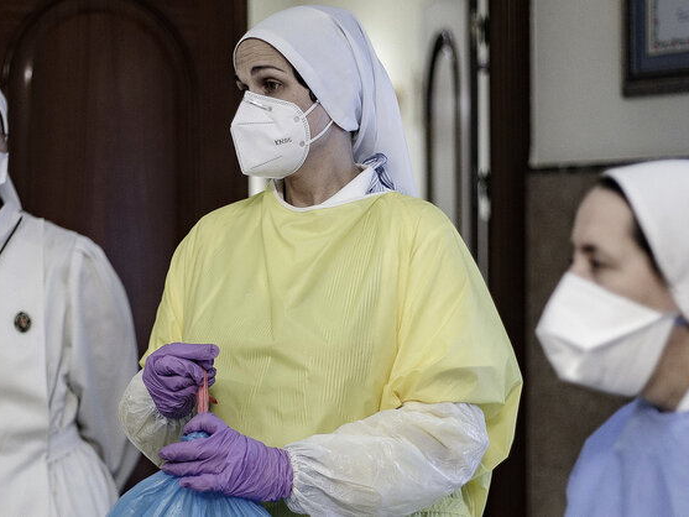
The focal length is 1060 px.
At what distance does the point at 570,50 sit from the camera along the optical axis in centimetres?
333

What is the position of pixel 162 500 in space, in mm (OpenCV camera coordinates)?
(-297, 395, 1721)

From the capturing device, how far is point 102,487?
2.65 metres

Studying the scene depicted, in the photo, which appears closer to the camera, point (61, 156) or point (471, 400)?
point (471, 400)

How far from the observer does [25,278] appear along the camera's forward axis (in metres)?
2.62

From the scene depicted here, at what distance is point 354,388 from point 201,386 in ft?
0.87

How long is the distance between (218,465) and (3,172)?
1288mm

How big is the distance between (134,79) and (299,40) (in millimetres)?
1602

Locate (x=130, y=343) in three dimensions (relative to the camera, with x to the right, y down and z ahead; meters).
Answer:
(-0.57, 0.22, 2.78)

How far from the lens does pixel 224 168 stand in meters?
3.46

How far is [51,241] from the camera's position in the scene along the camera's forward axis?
2.70 meters

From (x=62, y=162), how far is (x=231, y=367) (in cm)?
169

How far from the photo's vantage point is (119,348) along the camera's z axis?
8.95 ft

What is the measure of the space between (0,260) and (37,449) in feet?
1.59

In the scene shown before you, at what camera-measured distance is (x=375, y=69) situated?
2.07m

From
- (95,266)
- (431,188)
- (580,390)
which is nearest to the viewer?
(95,266)

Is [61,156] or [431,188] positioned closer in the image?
[61,156]

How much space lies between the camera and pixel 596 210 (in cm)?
130

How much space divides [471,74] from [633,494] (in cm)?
286

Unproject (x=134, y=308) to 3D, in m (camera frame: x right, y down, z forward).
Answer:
(-0.68, 0.16, 3.41)

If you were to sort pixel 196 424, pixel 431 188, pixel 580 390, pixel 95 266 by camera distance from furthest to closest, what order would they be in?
pixel 431 188
pixel 580 390
pixel 95 266
pixel 196 424

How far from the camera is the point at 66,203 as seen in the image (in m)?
3.37

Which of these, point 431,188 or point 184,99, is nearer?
point 184,99
